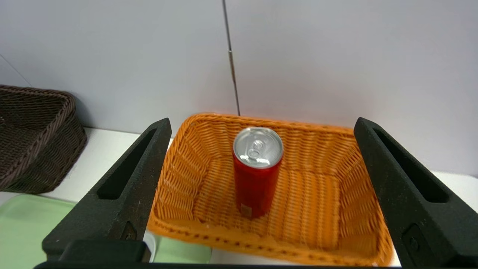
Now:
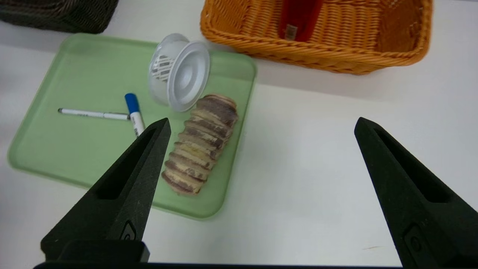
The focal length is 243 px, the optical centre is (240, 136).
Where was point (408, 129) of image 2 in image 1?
out of view
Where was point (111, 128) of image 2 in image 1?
out of view
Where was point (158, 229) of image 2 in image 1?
out of view
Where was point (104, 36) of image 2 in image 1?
[49, 197]
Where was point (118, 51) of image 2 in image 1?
[62, 216]
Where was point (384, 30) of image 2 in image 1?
[345, 204]
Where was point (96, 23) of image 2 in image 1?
[46, 185]
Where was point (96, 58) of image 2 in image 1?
[34, 225]
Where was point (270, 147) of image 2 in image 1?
out of view
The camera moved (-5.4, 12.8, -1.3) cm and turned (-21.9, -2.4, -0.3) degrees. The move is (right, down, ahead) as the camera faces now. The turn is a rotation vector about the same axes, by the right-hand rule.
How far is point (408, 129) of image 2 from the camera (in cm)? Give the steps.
In image 1: out of view, so can't triangulate
Depth ≈ 34.8 cm
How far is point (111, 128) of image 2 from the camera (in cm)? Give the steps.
In image 1: out of view, so can't triangulate
Depth ≈ 40.2 cm
